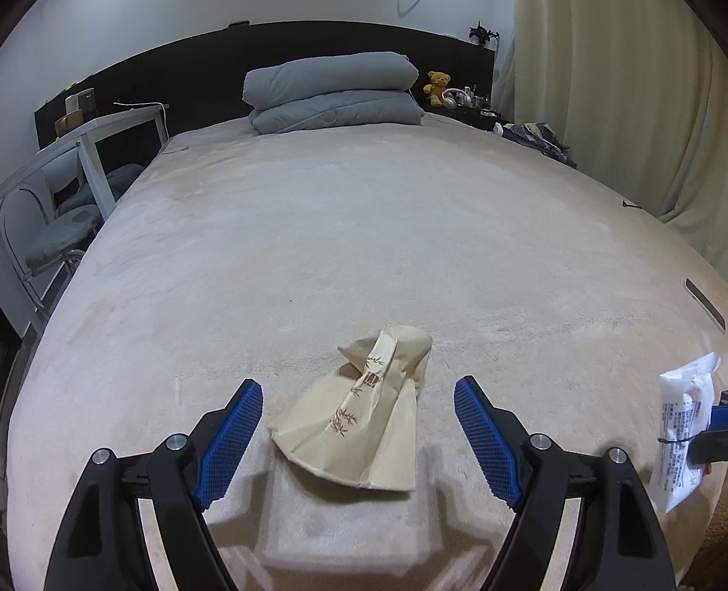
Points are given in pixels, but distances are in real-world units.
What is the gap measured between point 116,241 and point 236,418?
439mm

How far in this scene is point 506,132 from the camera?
4.027 ft

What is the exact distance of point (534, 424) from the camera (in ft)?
0.520

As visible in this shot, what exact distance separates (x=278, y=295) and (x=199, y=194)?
1.151 ft

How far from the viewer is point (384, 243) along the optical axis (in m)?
0.306

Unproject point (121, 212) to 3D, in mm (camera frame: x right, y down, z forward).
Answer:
(-489, -174, 432)

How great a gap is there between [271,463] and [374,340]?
0.291 ft

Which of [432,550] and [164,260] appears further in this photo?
[164,260]

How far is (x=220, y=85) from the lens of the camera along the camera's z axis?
1.115 m

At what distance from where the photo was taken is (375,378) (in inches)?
4.99

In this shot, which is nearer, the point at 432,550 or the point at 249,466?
the point at 432,550

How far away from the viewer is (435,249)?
0.301m

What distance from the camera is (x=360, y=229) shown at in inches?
12.88

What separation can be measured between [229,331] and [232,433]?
135 mm

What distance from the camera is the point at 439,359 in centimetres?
19.6

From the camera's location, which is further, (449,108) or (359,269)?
(449,108)

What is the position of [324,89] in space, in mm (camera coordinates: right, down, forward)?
(-141, -759, 893)

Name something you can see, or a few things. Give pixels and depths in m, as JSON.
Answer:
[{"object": "teddy bear", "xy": [437, 85], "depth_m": 1.500}, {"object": "crumpled beige paper wrapper", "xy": [359, 417], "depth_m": 0.117}, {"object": "cream bed cover", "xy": [359, 226], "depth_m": 0.334}]
